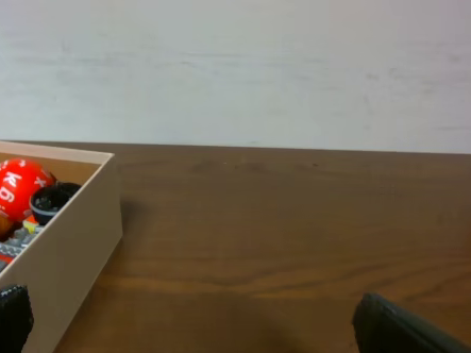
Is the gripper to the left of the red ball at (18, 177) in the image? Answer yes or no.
No.
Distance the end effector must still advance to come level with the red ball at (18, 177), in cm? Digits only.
22.2
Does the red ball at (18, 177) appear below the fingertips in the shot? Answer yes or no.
No.
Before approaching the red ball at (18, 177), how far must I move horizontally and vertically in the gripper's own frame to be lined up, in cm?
16.0 left, 5.0 down
